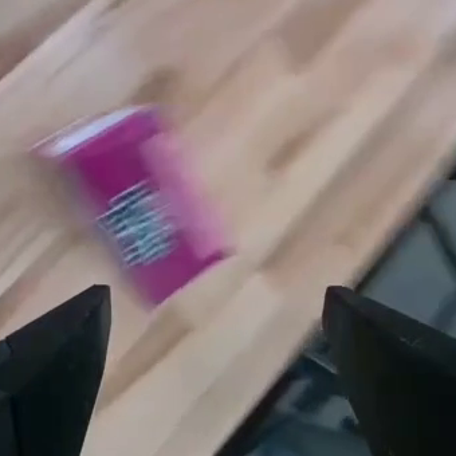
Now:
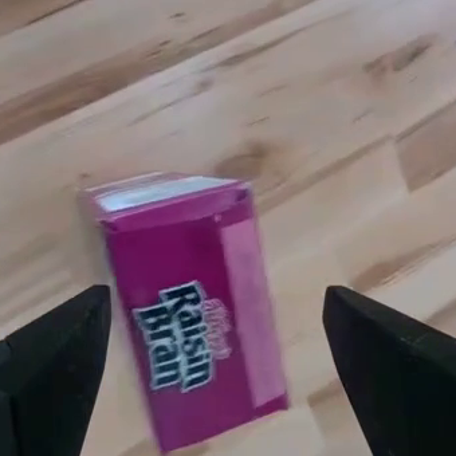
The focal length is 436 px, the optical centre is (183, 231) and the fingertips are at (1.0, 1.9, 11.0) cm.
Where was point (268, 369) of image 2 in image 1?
[204, 232]
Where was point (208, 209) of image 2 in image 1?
[139, 129]
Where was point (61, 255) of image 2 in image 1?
[26, 210]
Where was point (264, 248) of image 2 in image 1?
[193, 152]
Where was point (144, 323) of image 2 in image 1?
[106, 225]
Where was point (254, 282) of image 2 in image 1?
[181, 177]
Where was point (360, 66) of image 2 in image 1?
out of view
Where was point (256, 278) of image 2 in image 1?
[183, 174]
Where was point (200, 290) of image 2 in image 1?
[142, 190]
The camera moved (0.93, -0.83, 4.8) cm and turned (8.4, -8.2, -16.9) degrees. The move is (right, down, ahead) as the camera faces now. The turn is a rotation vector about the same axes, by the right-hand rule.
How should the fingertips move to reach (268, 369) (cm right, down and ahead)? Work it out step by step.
In image 1: (204, 232)
Lens distortion: small
Corrected for the turn = (204, 232) rotated by (-8.4, 8.2, 16.9) degrees = (256, 312)
Parallax in y = 312 - 369 = -57 px
Pixels from centre = 312 - 231 = 81 px
Depth = (focal length × move down - pixels from centre × move ahead) / parallax = (436 × (-0.83) - 81 × 4.8) / (-57) = (-361.88 - 388.8) / (-57) = -750.68 / (-57) = 13.2 cm
Right of the camera = (x - centre x) × depth / focal length = (268 - 183) × 13.2 / 436 = 2.6 cm
Down from the camera = (y - centre y) × depth / focal length = (369 - 231) × 13.2 / 436 = 4.2 cm
From the fingertips = (right, down, depth) - fingertips = (2.6, 4.2, 13.2) - (1.0, 1.9, 11.0) = (1.6, 2.3, 2.2) cm
Between the fingers? no
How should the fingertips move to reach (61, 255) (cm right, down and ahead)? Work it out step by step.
In image 1: (26, 210)
Lens distortion: small
Corrected for the turn = (26, 210) rotated by (-8.4, 8.2, 16.9) degrees = (96, 239)
Parallax in x = 96 - 61 = 35 px
Pixels from centre = 96 - 183 = -87 px
Depth = (focal length × move right - pixels from centre × move ahead) / parallax = (436 × 0.93 - (-87) × 4.8) / 35 = (405.48 - (-417.6)) / 35 = 823.08 / 35 = 23.5 cm
Right of the camera = (x - centre x) × depth / focal length = (61 - 183) × 23.5 / 436 = -6.6 cm
Down from the camera = (y - centre y) × depth / focal length = (255 - 231) × 23.5 / 436 = 1.3 cm
From the fingertips = (right, down, depth) - fingertips = (-6.6, 1.3, 23.5) - (1.0, 1.9, 11.0) = (-7.6, -0.6, 12.5) cm
Between the fingers? no
